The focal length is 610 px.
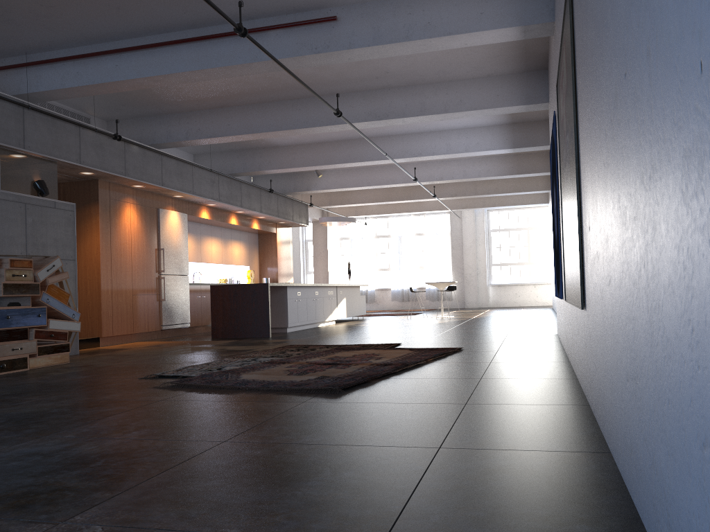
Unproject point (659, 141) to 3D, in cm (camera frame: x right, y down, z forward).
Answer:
(65, -32, 143)

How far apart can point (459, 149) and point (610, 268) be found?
33.7ft

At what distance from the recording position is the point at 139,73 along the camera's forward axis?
755 cm

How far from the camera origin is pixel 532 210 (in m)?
23.4

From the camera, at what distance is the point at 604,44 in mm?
2365

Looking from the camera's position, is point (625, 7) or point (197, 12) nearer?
point (625, 7)

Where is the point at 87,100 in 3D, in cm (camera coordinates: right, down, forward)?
(-471, -287, 982)

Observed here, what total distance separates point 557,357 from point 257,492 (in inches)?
180

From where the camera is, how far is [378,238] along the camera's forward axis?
24648 millimetres

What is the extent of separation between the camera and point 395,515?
79.2 inches

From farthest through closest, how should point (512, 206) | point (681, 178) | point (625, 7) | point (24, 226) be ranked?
point (512, 206) > point (24, 226) > point (625, 7) > point (681, 178)

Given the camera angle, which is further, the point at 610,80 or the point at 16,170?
the point at 16,170

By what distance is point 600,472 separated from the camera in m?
2.39

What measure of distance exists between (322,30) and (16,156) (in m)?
4.32

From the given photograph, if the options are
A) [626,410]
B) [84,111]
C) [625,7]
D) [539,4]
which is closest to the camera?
[625,7]

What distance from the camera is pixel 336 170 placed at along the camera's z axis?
52.7ft

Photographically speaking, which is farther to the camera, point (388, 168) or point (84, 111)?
point (388, 168)

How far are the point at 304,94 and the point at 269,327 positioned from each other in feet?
13.1

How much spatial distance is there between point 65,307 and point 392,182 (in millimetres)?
9594

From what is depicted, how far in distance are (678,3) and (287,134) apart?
9.66 meters

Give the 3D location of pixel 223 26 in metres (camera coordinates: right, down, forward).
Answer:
(-1.87, -3.00, 7.27)

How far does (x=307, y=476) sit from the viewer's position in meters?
2.48

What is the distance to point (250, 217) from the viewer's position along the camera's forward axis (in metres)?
15.2
